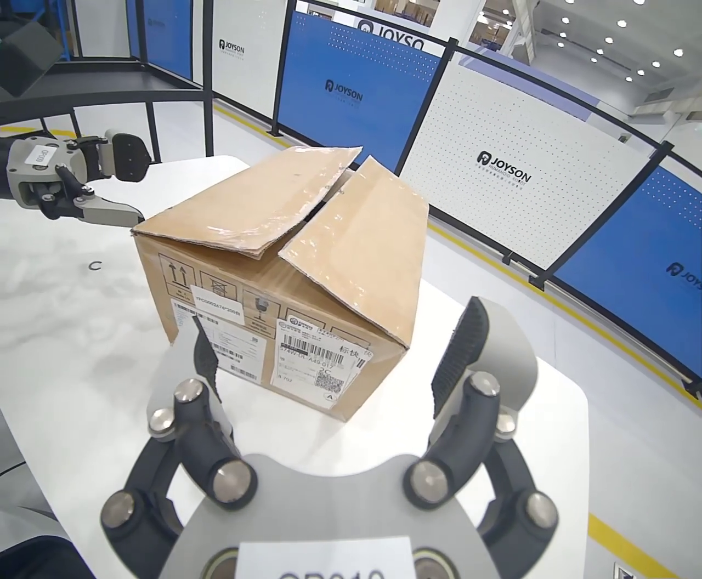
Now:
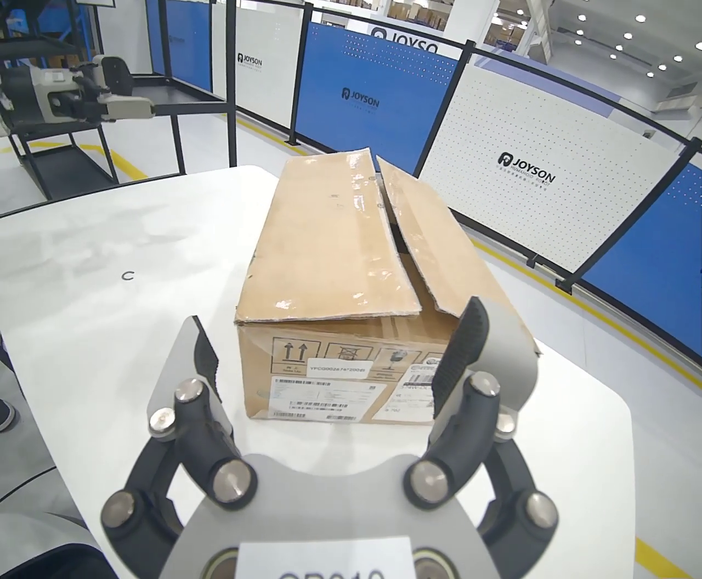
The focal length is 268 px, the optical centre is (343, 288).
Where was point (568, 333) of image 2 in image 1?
[539, 327]
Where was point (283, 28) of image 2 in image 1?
[267, 16]
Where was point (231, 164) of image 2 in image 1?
[208, 154]
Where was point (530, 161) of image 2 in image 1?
[508, 160]
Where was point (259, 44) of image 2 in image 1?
[242, 31]
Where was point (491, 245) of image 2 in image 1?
[469, 241]
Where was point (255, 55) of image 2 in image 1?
[238, 42]
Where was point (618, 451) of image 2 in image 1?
[572, 435]
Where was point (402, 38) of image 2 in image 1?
[389, 32]
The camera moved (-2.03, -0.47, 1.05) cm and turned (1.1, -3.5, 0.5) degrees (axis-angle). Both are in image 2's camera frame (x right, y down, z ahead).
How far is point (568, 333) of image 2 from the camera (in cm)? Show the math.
Same point in image 1: (539, 327)
Lens distortion: too large to triangulate
Depth: about 162.9 cm
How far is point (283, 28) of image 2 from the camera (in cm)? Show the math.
Same point in image 1: (267, 16)
Lens distortion: too large to triangulate
Depth: about 234.1 cm
